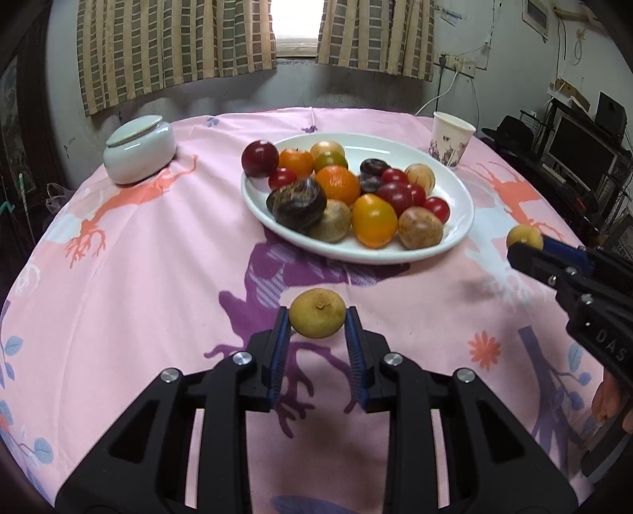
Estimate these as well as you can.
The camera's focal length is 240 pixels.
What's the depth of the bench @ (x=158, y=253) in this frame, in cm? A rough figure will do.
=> 20 cm
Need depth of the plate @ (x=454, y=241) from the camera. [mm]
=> 174 mm
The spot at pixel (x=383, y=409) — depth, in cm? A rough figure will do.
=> 7 cm
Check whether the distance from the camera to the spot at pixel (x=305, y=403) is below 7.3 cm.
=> nope
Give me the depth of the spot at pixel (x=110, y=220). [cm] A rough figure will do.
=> 23 cm
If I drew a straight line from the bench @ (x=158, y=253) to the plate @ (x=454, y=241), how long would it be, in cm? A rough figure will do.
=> 27 cm
